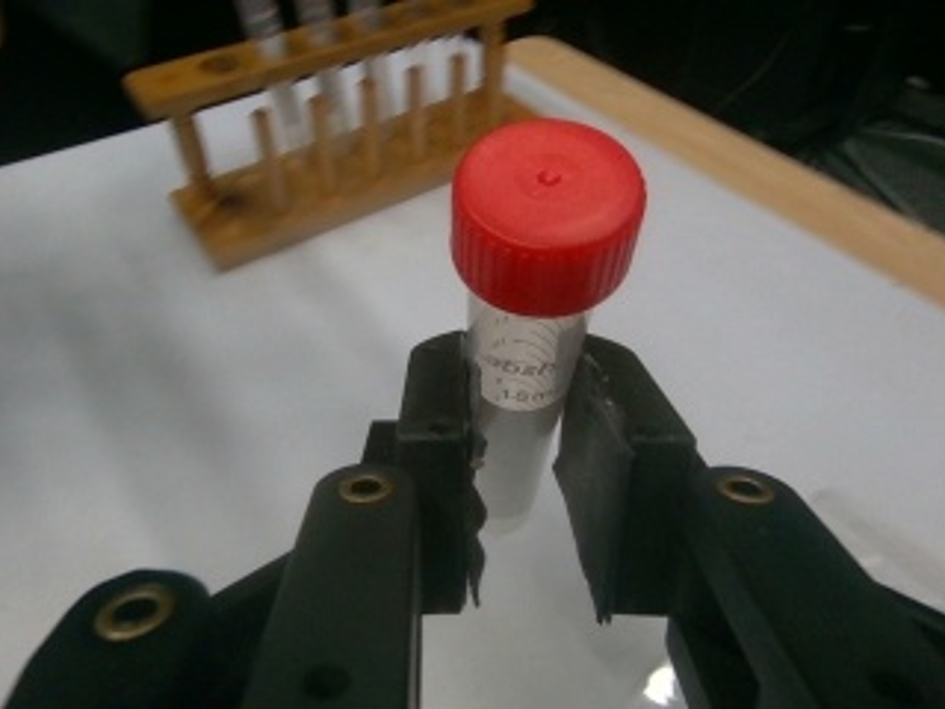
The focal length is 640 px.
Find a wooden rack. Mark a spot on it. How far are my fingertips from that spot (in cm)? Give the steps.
Where the fingertips would meet: at (504, 391), depth: about 11.2 cm
Wooden rack: at (279, 199), depth: about 35.0 cm
Ahead = object depth - fingertip depth = 35.0 - 11.2 = 23.8 cm
Right of the fingertips: about -10.4 cm
Down from the fingertips: about -9.1 cm
Total distance = sqrt(ahead^2 + right^2 + down^2) = sqrt(23.8^2 + (-10.4)^2 + (-9.1)^2) = 27.5 cm
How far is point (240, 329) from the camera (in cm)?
31.7
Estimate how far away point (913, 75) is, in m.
1.719
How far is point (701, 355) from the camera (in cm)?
30.9
